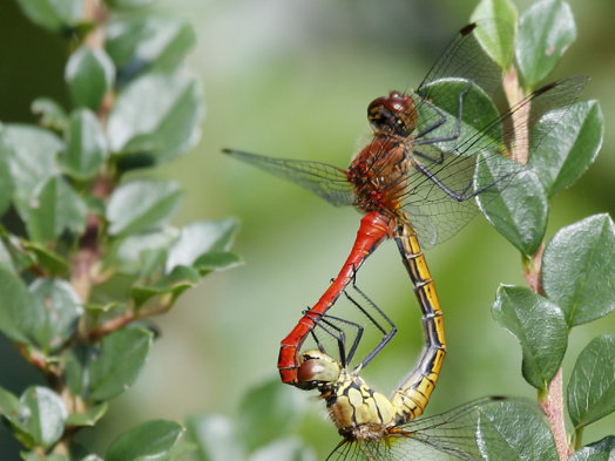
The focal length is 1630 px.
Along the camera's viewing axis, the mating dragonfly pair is 22.3 cm out.
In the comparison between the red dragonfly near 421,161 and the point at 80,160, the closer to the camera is the point at 80,160.
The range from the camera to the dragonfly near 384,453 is 22.2 cm.
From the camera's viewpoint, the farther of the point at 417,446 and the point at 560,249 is the point at 417,446.
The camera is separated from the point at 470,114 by 17.1 cm.
